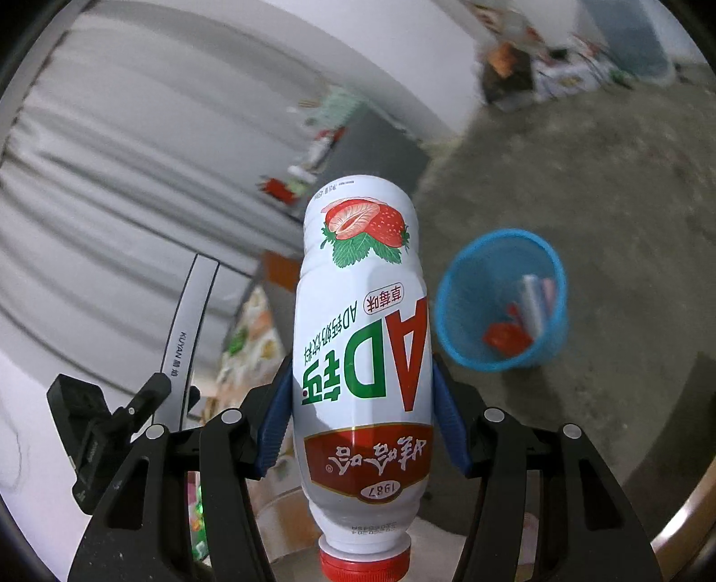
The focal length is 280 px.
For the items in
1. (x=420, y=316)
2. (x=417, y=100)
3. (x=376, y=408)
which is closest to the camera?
(x=376, y=408)

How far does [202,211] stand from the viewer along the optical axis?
3.387 feet

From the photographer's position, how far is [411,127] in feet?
3.629

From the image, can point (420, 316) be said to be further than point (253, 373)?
No

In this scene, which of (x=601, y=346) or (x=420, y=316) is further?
(x=601, y=346)

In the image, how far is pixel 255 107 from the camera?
103.6 centimetres

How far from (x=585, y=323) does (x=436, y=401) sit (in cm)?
55.9

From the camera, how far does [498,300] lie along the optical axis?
0.553 m

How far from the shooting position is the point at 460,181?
0.919 metres

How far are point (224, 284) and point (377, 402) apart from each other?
124.1 cm

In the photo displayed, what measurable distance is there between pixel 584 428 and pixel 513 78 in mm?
1034

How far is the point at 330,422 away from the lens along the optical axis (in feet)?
0.293

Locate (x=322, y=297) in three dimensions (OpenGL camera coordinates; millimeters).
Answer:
(-15, -3, -115)

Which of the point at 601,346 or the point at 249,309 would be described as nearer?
the point at 601,346

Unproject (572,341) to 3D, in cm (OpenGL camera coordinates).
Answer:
(45.1, -10.6, -44.9)

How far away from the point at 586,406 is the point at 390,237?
0.559 m

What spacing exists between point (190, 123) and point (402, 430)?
139.8 cm

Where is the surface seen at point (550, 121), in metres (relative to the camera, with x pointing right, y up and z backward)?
(0.654, 0.588, -0.645)

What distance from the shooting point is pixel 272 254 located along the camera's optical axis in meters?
1.059

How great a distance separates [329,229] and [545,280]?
0.457m

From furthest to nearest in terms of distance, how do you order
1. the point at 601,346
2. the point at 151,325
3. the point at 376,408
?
the point at 151,325, the point at 601,346, the point at 376,408

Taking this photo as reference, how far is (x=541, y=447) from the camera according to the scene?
62mm

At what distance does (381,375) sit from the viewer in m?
0.094
